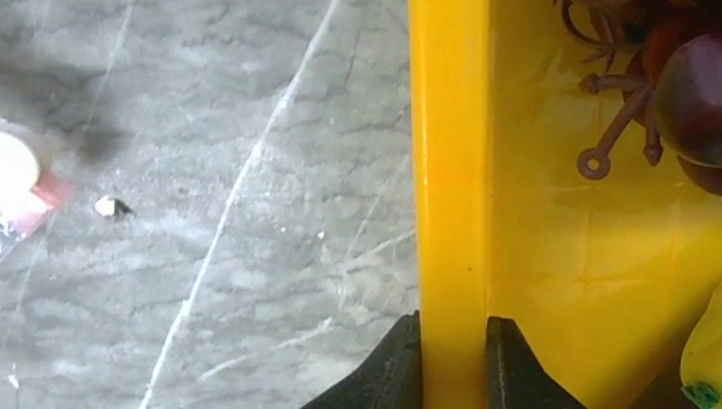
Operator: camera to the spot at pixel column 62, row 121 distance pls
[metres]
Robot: 0.190
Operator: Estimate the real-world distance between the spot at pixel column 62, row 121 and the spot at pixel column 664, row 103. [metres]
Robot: 0.150
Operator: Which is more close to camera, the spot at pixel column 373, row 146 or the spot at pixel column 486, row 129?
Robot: spot at pixel column 486, row 129
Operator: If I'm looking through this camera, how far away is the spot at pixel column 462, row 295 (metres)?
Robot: 0.119
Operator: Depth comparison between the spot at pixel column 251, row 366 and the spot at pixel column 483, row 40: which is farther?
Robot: spot at pixel column 251, row 366
